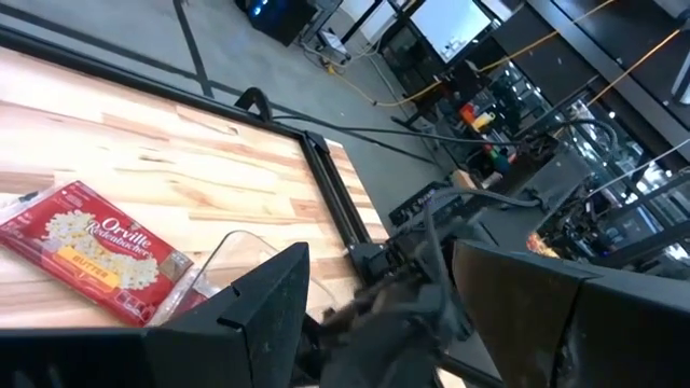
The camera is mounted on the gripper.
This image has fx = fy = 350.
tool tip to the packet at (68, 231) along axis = 23.0 cm.
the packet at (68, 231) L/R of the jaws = Left.
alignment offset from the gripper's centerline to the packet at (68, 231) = Left: 30.4 cm, down: 10.1 cm.
